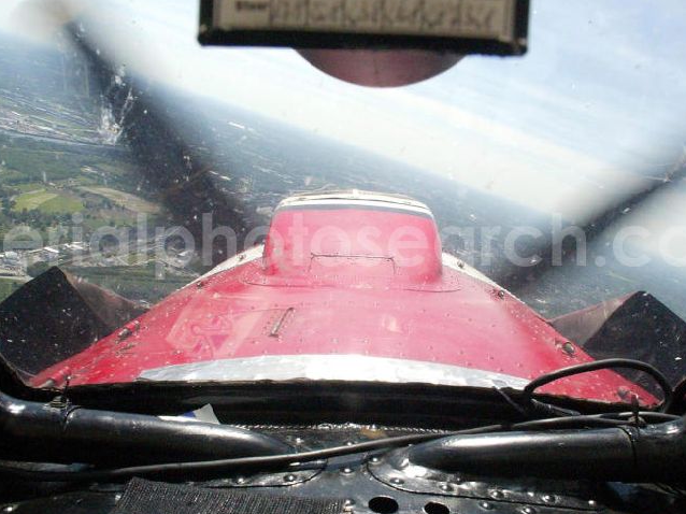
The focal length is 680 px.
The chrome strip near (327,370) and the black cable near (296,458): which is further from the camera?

My answer is the chrome strip.

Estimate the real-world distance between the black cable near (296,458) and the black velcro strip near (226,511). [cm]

About 8.6 centimetres, straight-line.

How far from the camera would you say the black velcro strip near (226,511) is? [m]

Looks like 0.524 metres.

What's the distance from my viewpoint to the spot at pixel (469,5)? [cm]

34.0 centimetres from the camera.

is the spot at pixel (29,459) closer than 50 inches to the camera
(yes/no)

Yes

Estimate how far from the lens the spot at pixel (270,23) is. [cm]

Maybe 34.5 centimetres.

